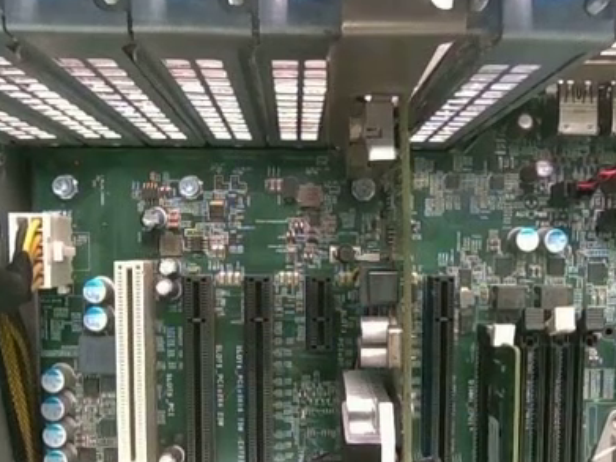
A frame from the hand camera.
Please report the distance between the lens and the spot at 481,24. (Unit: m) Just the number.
0.107
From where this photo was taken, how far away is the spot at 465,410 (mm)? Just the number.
210
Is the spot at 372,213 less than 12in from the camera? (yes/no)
Yes.
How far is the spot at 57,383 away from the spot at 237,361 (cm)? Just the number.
5.9
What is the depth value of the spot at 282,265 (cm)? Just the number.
21.3
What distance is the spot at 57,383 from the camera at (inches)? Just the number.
8.0
